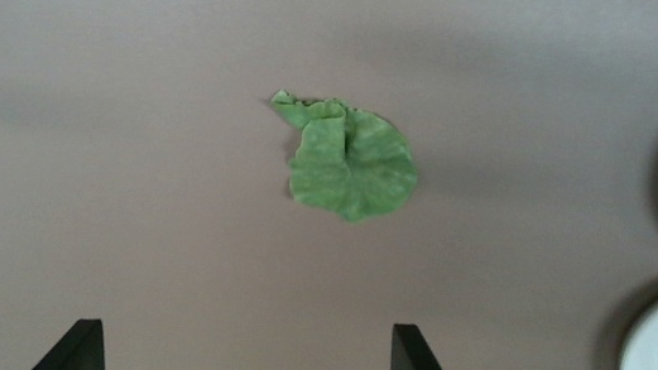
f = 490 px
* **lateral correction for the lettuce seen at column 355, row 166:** right
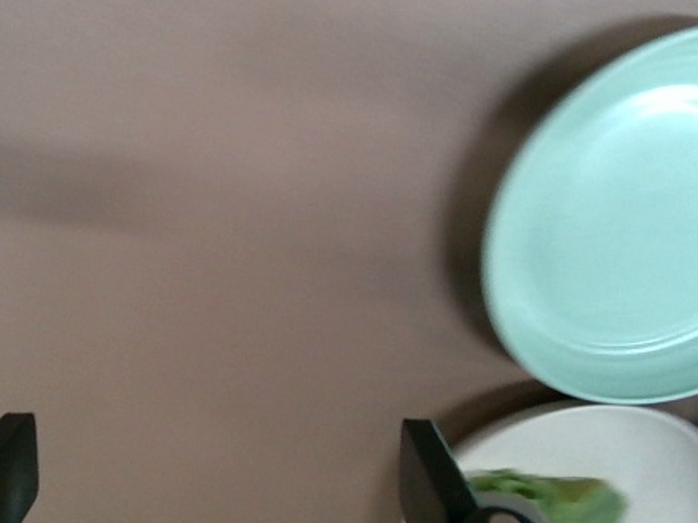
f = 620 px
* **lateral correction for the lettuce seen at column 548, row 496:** right
